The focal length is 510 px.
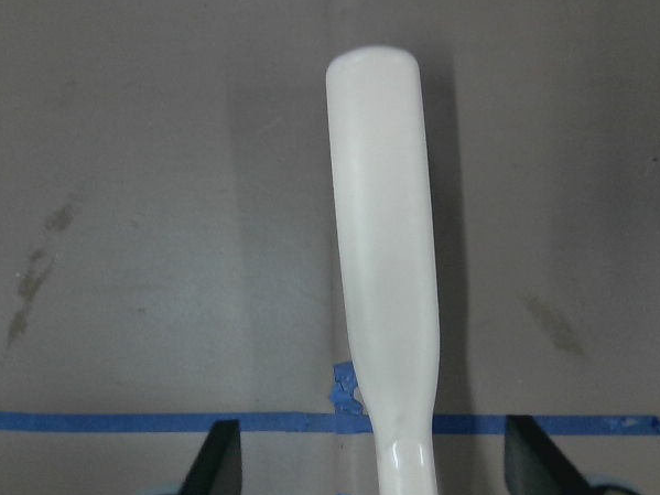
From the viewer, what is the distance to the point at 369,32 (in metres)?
0.273

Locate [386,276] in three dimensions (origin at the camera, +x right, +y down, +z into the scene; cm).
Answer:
(2.4, 1.2, 22.1)

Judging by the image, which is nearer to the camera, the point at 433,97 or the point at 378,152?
the point at 378,152

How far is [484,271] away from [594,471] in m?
0.119

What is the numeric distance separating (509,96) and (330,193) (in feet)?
0.348

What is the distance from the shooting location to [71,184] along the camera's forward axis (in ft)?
0.944

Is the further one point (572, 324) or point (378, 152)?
point (572, 324)

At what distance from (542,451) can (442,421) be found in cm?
15.3

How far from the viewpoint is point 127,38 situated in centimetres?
28.4

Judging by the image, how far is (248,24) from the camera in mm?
278

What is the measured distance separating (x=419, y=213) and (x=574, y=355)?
0.123 metres

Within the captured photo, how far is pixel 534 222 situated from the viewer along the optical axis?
26.7 cm

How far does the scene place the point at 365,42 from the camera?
0.895 ft

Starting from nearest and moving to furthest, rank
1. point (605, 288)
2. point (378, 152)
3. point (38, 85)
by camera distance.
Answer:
point (378, 152) < point (605, 288) < point (38, 85)

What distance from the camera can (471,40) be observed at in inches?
10.54

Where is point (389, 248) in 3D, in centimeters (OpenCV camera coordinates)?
(2.5, 0.0, 21.9)

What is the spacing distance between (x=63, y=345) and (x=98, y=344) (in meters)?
0.021

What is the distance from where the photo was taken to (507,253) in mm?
268

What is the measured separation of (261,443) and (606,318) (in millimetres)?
195

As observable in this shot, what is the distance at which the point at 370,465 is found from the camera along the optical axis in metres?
0.273

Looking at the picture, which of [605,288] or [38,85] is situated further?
[38,85]

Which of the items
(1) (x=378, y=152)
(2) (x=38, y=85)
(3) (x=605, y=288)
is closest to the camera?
(1) (x=378, y=152)

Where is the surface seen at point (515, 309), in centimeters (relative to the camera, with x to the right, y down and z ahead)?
(9.7, 3.2, 26.8)
